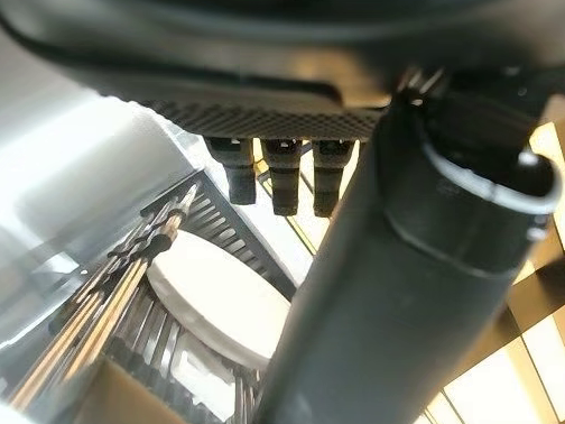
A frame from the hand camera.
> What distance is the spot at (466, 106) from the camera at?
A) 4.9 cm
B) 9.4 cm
A)
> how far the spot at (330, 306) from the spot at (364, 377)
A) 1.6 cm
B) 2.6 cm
A)
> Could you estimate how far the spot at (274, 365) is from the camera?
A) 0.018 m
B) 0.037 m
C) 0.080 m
C)
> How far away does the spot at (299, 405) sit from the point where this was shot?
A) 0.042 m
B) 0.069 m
B)
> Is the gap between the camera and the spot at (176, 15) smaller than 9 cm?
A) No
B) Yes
B)
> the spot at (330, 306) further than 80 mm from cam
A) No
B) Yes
A)
